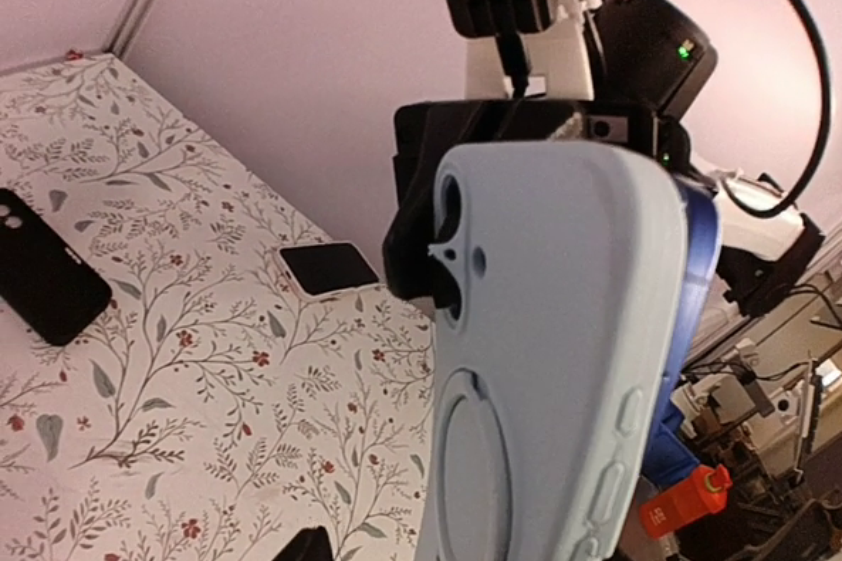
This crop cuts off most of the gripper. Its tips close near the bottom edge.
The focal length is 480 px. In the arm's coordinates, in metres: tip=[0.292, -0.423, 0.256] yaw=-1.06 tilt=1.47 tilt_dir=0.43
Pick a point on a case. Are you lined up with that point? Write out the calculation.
Case: at (562, 246)
Where the gripper would land if lowered vertically: (451, 552)
Offset right in the image ≈ -0.032 m (as if seen from straight overhead; perspective puts the point's pixel right of the landing spot)
Offset up in the image ≈ 0.011 m
Image right, in the arm's axes = (cos(yaw), sin(yaw)) = (cos(-1.06), sin(-1.06)) = (0.489, -0.872)
Image up, in the arm's axes = (-sin(yaw), cos(yaw)) = (0.872, 0.489)
Move = offset right × image right + offset up × image up = -0.032 × (0.489, -0.872) + 0.011 × (0.872, 0.489) = (-0.006, 0.033) m
Goal = tip + move = (0.292, -0.423) + (-0.006, 0.033) = (0.286, -0.390) m
Length of the move = √((-0.006)² + 0.033²) = 0.034 m
Lined up (within 0.02 m)? 0.034 ≥ 0.02, so no
